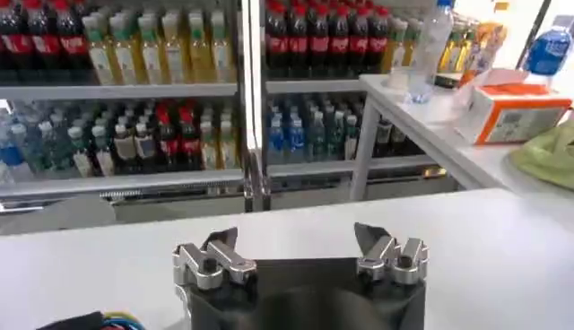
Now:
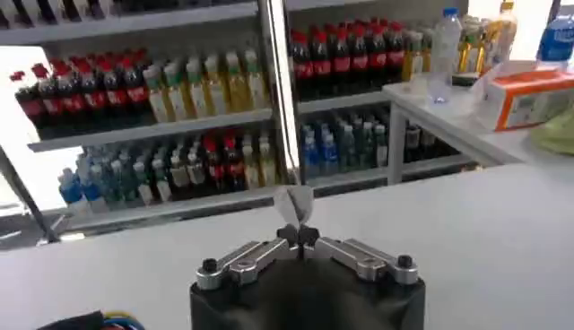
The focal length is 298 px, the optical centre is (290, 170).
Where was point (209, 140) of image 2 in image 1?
[163, 110]
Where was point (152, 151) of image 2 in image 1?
[94, 115]
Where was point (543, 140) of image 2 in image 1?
[526, 163]
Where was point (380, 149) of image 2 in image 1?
[349, 141]
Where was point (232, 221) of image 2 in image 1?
[157, 234]
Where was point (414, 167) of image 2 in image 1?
[381, 163]
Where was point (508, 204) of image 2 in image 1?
[489, 242]
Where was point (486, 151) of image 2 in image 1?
[465, 167]
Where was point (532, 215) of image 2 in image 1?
[515, 259]
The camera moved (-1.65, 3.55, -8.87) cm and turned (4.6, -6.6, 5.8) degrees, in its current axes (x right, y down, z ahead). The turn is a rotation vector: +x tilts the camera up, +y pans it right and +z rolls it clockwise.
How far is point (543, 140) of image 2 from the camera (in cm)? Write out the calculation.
Same point in image 1: (526, 163)
Lens distortion: small
With the camera's turn undone = (526, 163) rotated by (-4.6, 6.6, -5.8) degrees = (586, 159)
Shift in x = 586 - 543 = 43 px
Pixels from centre = 586 - 290 = 296 px
Depth = (focal length × move right - pixels from centre × move ahead) / shift = (298 × (-1.65) - 296 × (-8.87)) / 43 = (-491.7 - (-2625.52)) / 43 = 2133.82 / 43 = 49.6 cm
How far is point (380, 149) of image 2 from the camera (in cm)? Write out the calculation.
Same point in image 1: (349, 141)
Lens distortion: small
With the camera's turn undone = (349, 141) rotated by (-4.6, 6.6, -5.8) degrees = (383, 157)
Shift in y = 157 - 149 = 8 px, too small to triangulate
Depth by eye ≈ 123.9 cm
